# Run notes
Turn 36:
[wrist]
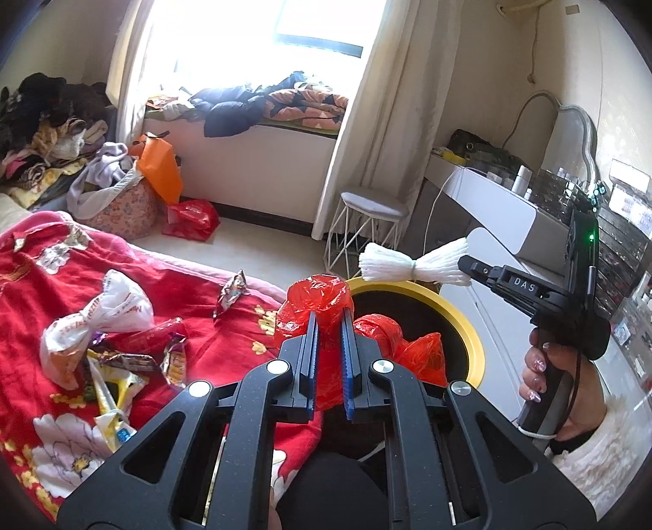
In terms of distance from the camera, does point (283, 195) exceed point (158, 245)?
yes
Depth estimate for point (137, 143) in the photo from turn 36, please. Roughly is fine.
Somewhere near 1.13m.
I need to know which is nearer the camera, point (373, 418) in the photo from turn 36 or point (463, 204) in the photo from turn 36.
The nearer one is point (373, 418) in the photo from turn 36.
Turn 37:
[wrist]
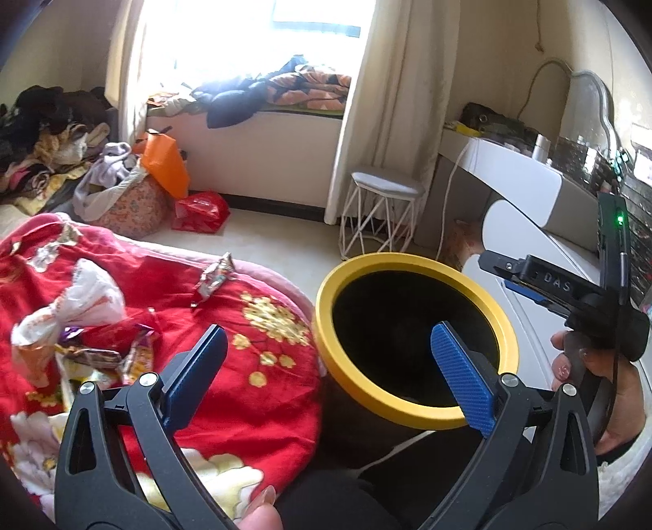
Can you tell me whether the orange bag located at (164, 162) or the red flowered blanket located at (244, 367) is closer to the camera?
The red flowered blanket is in front.
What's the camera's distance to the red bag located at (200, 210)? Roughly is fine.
Roughly 1.30m.
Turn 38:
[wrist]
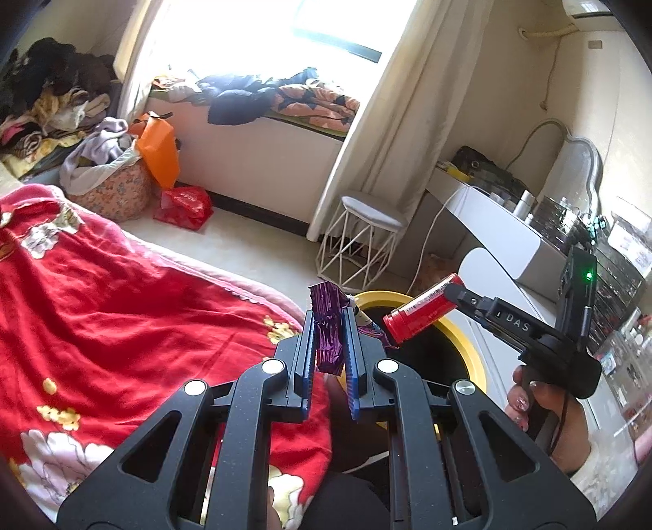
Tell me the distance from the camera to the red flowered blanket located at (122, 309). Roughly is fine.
Its depth is about 0.23m.
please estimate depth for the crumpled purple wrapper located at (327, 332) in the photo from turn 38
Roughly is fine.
I'd estimate 0.11m.
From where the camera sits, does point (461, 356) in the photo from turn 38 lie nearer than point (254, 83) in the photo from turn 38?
yes
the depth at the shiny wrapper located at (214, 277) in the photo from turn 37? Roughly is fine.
0.29m or so.
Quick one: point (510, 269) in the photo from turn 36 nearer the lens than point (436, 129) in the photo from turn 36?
yes
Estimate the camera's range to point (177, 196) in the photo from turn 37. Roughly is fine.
1.32m.
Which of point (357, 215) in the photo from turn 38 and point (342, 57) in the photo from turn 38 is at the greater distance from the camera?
Point (342, 57) in the photo from turn 38, I'd say.
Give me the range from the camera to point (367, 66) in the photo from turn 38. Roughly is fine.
Estimated at 1.56m.
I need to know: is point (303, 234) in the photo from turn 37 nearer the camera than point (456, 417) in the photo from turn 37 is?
no
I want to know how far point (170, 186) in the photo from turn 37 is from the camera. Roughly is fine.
It's 1.24m away.
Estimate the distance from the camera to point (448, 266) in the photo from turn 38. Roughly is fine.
Close to 1.26m.
